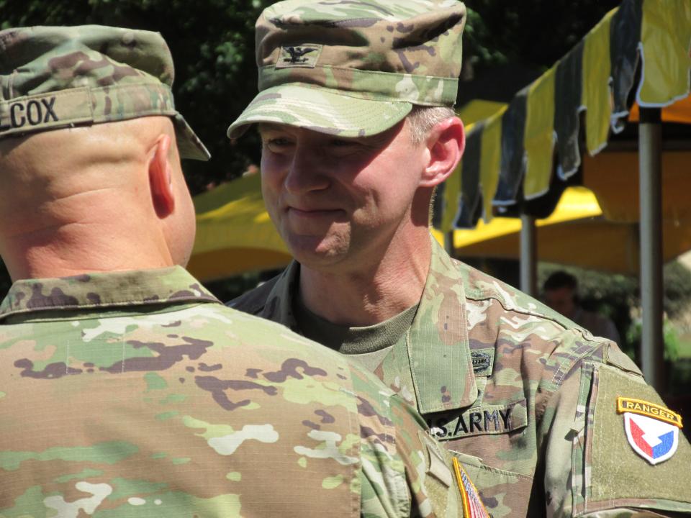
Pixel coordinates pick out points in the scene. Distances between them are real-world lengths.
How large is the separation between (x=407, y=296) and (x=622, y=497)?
935 mm

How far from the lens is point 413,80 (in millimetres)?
4785

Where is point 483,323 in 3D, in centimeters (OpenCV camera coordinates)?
(32, 15, 484)

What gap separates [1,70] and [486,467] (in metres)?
1.37

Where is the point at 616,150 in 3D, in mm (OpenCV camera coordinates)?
(1745, -697, 13463)

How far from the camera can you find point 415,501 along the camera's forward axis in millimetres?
3355

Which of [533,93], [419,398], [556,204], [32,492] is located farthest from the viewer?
[556,204]

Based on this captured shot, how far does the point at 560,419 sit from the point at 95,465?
55.1 inches

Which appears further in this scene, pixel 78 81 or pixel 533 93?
pixel 533 93

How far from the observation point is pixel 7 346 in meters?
3.44

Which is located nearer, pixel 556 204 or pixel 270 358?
pixel 270 358

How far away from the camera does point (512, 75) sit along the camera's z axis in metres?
21.4

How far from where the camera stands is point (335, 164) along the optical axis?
15.4 ft

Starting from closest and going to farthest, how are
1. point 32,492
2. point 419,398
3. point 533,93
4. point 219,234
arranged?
point 32,492
point 419,398
point 533,93
point 219,234

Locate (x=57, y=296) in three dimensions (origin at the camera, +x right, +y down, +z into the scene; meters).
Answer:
(-0.48, 0.06, 3.51)

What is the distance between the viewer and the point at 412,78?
4781mm

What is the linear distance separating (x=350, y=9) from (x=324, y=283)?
65 centimetres

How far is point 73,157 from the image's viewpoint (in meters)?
3.49

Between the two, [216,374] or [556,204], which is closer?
[216,374]

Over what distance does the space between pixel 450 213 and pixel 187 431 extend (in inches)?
525

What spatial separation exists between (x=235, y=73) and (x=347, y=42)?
1723 centimetres

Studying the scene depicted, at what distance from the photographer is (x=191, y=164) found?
24.9 m

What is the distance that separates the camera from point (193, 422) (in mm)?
3275
